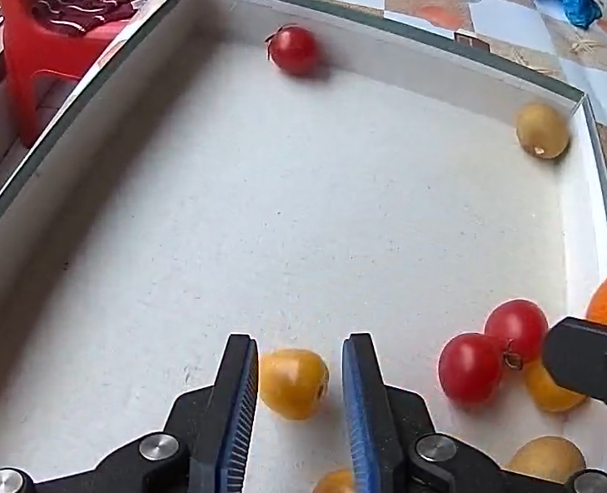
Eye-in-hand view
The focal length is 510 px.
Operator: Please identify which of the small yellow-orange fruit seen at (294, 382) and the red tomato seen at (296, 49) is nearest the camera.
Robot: the small yellow-orange fruit
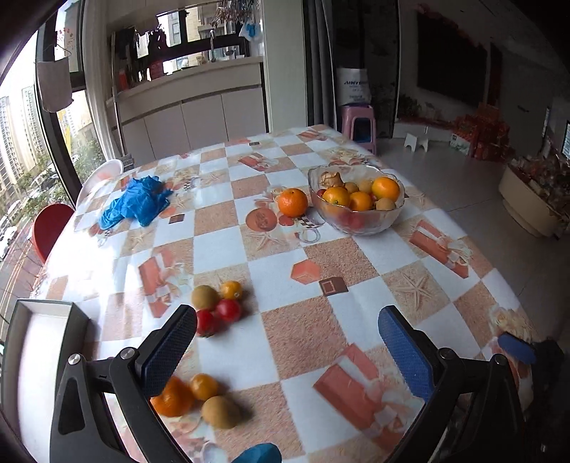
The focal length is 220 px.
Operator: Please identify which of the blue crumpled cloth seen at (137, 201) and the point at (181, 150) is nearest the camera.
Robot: the blue crumpled cloth seen at (137, 201)
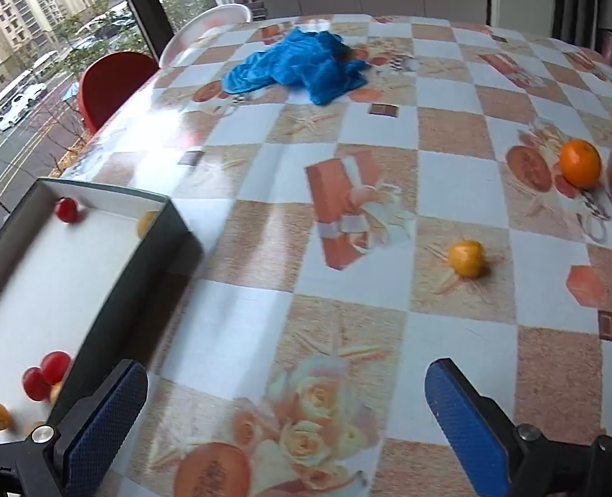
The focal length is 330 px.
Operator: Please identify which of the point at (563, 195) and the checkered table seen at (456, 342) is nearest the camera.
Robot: the checkered table seen at (456, 342)
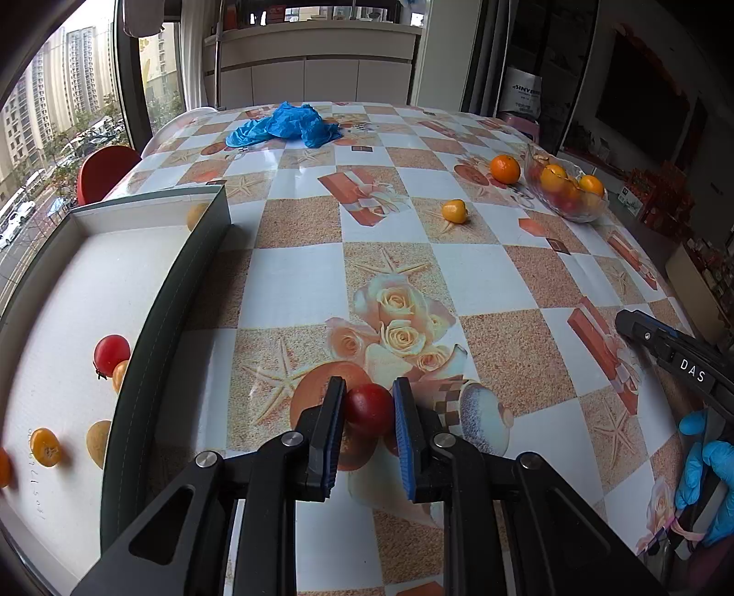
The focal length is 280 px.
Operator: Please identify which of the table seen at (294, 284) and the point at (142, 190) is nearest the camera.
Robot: the table seen at (294, 284)
